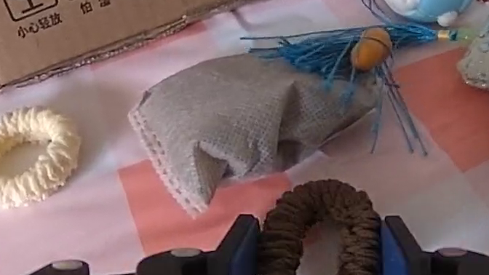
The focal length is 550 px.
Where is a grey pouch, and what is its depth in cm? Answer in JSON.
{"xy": [247, 121], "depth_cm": 16.8}
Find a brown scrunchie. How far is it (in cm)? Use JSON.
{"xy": [320, 259], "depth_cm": 15.6}
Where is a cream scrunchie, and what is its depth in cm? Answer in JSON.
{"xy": [25, 153], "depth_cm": 18.5}
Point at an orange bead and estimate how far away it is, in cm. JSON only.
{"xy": [371, 48], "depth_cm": 19.9}
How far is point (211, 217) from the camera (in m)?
0.177
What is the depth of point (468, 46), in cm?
23.7
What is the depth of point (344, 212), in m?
0.149
